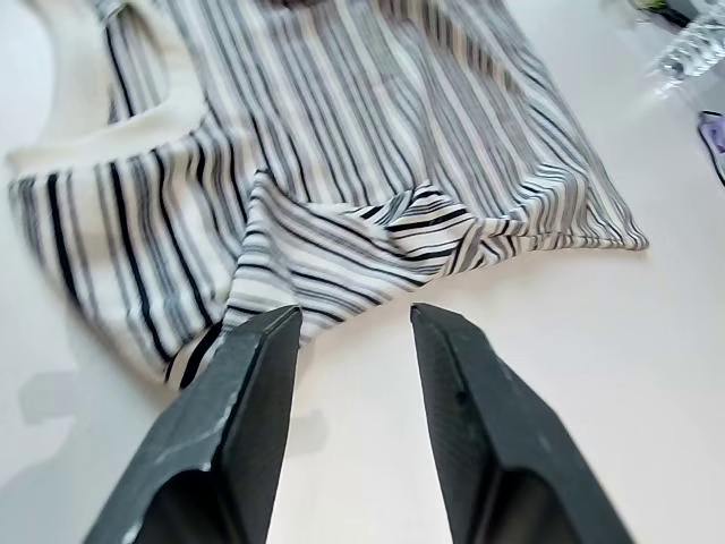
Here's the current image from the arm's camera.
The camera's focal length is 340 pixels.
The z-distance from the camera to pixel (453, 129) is 10.4in.
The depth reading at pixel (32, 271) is 5.2in.
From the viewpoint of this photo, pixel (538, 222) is 10.1in away.
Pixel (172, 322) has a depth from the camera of 5.3in.
